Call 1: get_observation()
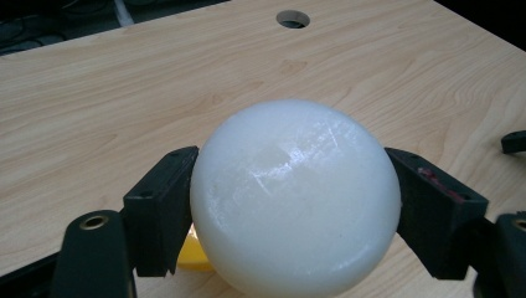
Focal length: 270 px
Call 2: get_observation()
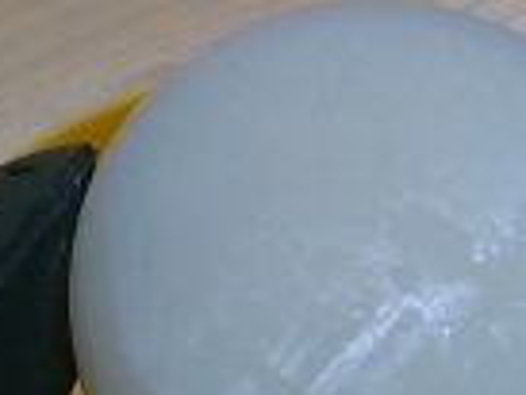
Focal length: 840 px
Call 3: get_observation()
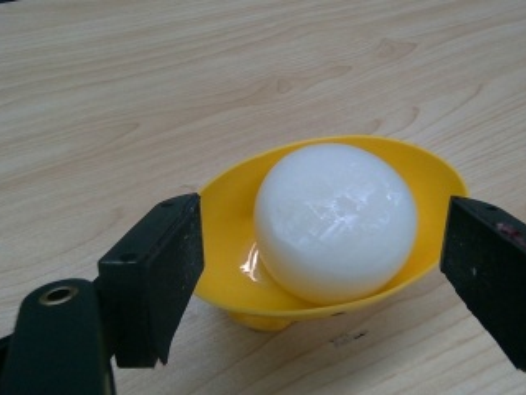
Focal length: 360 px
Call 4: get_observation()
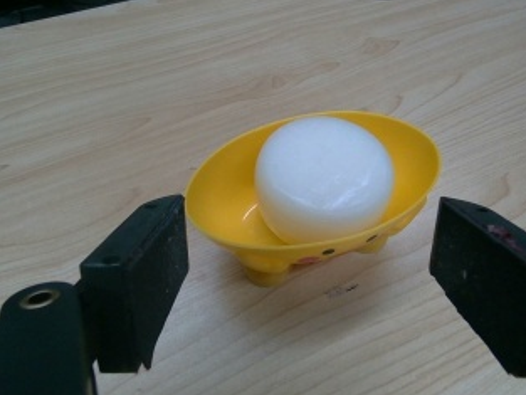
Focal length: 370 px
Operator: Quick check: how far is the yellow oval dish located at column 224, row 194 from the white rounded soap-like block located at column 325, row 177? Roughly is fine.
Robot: 5cm
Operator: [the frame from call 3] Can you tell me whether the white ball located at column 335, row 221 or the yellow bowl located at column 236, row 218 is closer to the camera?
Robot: the white ball
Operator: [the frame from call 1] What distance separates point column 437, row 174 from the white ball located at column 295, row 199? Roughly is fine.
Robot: 4cm
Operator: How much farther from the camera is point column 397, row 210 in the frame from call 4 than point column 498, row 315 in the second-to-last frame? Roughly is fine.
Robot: 10cm
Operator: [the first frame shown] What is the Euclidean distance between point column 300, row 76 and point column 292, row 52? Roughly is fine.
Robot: 5cm
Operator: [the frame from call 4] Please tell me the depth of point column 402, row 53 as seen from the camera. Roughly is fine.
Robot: 32cm
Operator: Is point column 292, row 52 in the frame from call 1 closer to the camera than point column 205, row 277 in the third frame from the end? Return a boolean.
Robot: false
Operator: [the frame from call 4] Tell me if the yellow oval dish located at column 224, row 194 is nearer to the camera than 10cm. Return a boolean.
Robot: false
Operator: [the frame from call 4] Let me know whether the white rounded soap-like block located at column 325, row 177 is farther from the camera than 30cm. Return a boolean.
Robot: false
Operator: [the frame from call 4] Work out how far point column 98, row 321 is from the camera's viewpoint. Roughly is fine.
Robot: 7cm
